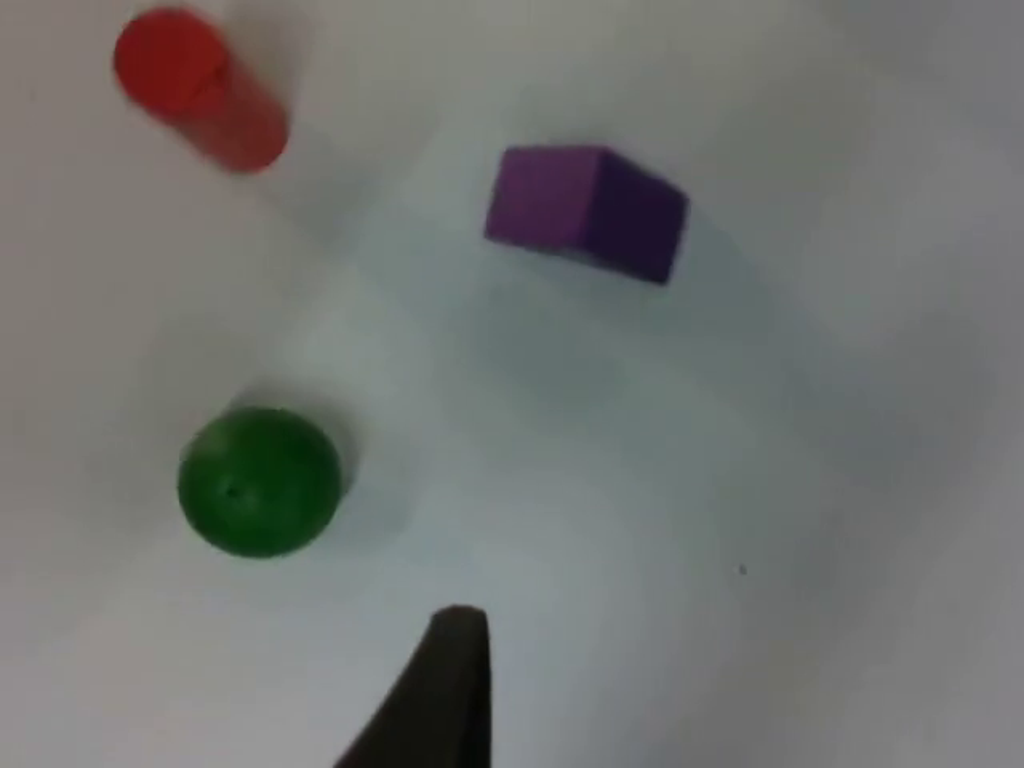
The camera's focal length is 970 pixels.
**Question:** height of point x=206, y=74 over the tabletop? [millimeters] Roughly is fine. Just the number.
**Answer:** 58

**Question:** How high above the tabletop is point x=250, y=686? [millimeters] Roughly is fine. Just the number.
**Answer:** 0

